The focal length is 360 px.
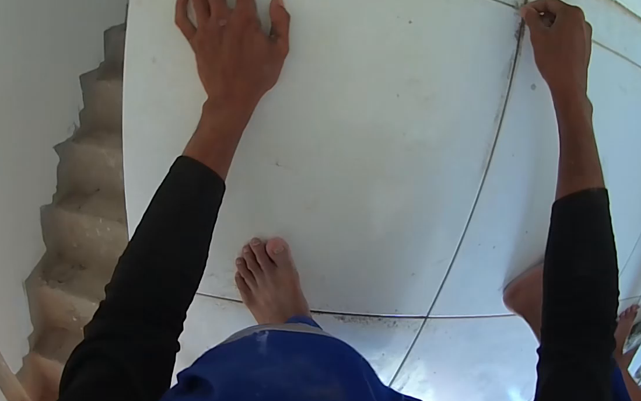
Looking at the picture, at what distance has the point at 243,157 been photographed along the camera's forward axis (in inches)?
17.44

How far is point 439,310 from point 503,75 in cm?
39.3

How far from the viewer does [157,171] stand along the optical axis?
17.26 inches

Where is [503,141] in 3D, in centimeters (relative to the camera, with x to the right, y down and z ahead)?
(25.3, -7.3, 44.3)

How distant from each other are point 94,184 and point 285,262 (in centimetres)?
131.7

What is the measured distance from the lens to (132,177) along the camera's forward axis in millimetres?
447

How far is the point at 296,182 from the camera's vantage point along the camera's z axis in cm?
45.9

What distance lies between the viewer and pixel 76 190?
132.6 cm

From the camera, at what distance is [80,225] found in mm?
1326

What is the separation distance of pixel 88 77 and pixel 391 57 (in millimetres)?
1575

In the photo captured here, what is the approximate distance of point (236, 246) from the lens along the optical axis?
50.2 cm

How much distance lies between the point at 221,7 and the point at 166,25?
8.6cm

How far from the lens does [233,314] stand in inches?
21.70

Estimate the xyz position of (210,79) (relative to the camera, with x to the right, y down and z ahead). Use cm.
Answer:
(-12.0, -13.0, 36.3)

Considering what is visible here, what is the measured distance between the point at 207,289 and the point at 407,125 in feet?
1.258

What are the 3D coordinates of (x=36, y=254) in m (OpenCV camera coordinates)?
(-1.166, 0.278, 1.145)

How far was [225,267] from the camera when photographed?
51.8 centimetres
